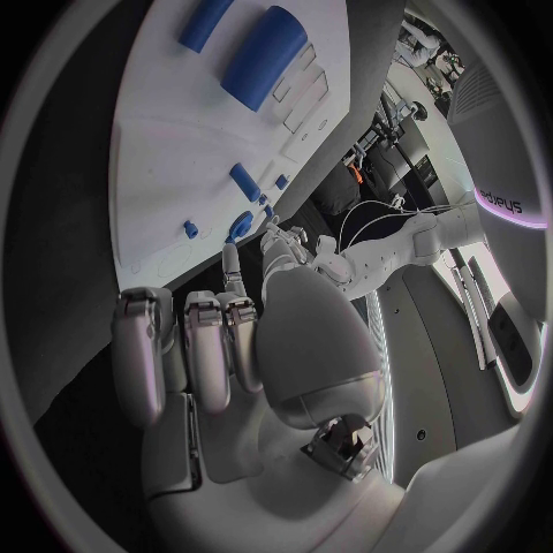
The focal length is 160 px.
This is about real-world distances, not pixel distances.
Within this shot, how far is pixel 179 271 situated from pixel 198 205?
0.133 m

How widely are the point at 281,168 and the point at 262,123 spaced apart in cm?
12.8

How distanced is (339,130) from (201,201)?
1.397 ft

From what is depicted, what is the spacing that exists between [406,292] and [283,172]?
2735mm

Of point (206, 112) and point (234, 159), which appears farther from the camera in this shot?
point (234, 159)

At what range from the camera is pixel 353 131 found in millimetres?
434

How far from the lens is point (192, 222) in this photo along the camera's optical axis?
0.159 metres

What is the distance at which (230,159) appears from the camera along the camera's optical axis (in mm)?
137

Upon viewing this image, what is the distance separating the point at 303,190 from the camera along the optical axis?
591 millimetres

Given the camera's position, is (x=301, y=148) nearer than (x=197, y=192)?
No

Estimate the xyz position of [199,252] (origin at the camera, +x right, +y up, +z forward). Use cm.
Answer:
(-13.0, 3.2, 26.1)

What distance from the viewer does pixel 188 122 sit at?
0.082 metres

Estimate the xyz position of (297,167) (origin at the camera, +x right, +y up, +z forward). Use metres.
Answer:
(0.059, 0.197, 0.321)

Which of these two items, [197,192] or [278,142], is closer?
[197,192]

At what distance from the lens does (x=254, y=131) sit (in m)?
0.144

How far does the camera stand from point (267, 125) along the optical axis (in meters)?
0.151

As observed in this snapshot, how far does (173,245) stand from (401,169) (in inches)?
70.00

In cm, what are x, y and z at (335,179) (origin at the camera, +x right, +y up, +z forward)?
(63.0, 76.1, 135.4)

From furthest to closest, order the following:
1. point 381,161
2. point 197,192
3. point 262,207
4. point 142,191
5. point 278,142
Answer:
point 381,161, point 262,207, point 278,142, point 197,192, point 142,191

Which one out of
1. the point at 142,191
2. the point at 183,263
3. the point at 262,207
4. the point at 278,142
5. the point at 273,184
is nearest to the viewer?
the point at 142,191

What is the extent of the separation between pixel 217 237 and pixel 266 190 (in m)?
0.122

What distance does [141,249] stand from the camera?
0.112 m

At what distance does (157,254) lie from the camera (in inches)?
6.24
